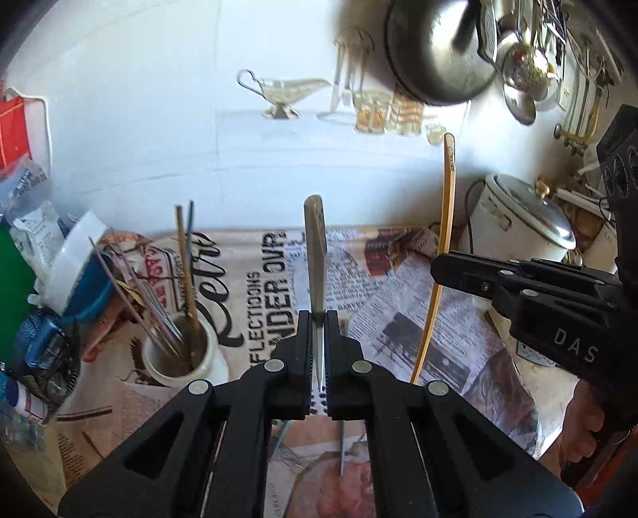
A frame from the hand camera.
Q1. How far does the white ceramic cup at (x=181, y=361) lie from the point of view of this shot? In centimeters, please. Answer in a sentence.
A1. The white ceramic cup at (x=181, y=361) lies at roughly 24 cm from the camera.

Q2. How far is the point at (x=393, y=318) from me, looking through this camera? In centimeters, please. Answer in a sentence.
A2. The point at (x=393, y=318) appears at a camera distance of 39 cm.

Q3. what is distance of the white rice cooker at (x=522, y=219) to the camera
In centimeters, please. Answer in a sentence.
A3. The estimated depth of the white rice cooker at (x=522, y=219) from the camera is 32 cm.

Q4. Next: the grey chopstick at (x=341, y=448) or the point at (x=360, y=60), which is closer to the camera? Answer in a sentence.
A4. Looking at the grey chopstick at (x=341, y=448) and the point at (x=360, y=60), what sits nearer the lens is the grey chopstick at (x=341, y=448).

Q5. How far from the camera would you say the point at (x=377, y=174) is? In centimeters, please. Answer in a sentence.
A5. The distance from the camera to the point at (x=377, y=174) is 42 cm.

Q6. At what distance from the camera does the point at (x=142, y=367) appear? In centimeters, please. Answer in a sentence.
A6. The depth of the point at (x=142, y=367) is 27 cm.

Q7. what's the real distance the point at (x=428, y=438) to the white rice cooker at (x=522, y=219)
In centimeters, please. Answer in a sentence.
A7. The direct distance between the point at (x=428, y=438) and the white rice cooker at (x=522, y=219) works out to 43 cm.

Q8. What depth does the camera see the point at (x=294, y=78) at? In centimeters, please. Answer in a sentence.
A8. Seen from the camera, the point at (x=294, y=78) lies at a depth of 28 cm.

